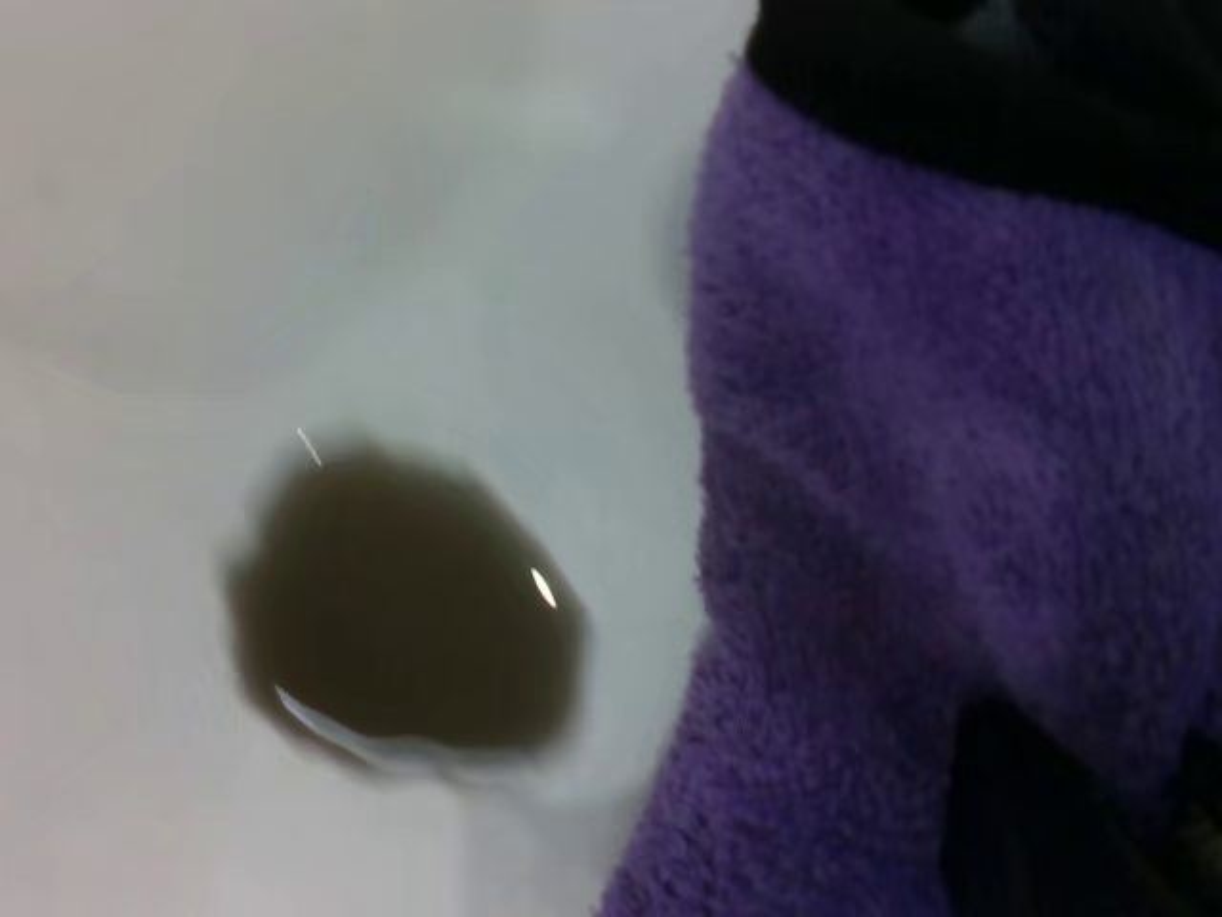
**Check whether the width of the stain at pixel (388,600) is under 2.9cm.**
No.

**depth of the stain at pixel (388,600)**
0.134m.

